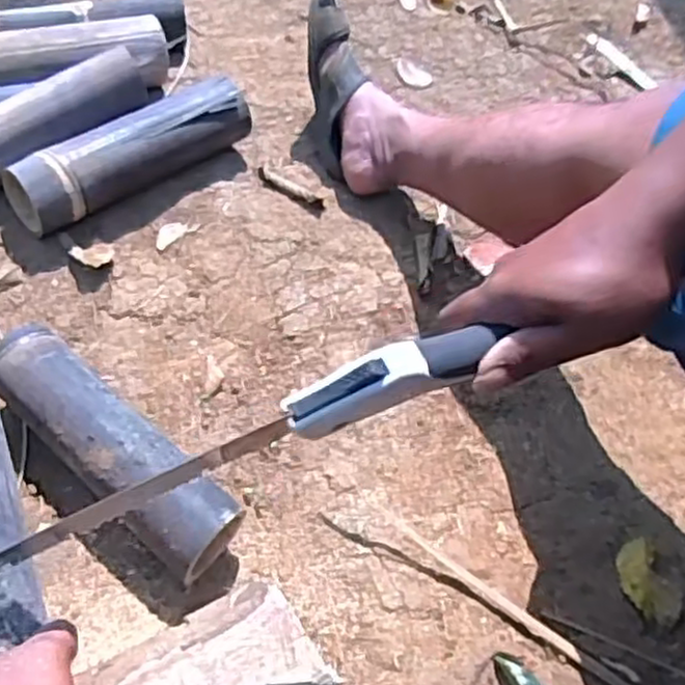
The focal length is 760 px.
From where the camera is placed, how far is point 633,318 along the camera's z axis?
40.7 centimetres

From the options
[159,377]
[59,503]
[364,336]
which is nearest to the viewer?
[59,503]

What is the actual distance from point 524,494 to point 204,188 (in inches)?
20.44

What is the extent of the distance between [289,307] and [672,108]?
0.408 meters

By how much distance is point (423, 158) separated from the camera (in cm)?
87.8

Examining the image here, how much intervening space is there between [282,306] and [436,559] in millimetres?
317

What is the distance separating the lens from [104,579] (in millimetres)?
630

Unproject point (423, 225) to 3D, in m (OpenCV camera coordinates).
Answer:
(0.095, -0.149, 0.974)

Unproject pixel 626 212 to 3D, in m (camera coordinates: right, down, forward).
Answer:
(0.139, -0.066, 0.405)

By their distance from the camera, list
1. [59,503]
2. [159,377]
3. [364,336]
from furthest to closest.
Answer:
1. [364,336]
2. [159,377]
3. [59,503]

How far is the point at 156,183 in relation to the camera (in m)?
0.912

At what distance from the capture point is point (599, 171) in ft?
2.167

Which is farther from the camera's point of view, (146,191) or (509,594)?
(146,191)

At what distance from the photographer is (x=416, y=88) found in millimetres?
1185

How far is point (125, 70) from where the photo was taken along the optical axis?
891 mm

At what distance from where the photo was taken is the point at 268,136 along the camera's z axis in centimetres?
104.3

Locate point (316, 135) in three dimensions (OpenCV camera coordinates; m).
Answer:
(-0.042, -0.280, 1.014)

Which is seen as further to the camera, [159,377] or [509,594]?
[159,377]

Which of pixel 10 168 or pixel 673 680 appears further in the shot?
pixel 10 168

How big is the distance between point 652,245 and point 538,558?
39.9 centimetres

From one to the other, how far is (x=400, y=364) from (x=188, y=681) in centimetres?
25.4

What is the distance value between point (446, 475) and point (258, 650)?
30.5cm

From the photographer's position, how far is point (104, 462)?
61.6 cm
